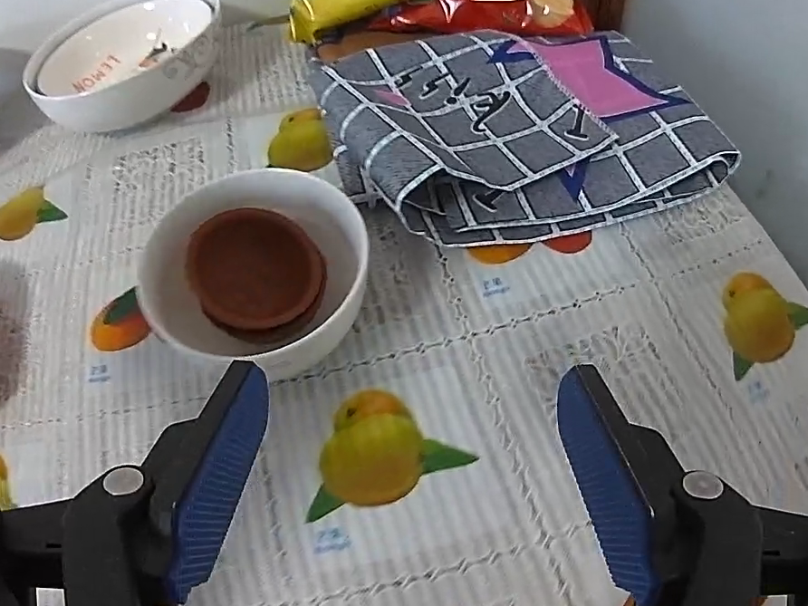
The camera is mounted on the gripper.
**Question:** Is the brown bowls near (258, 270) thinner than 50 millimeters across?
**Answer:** Nope.

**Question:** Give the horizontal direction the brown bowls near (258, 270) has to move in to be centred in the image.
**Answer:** right

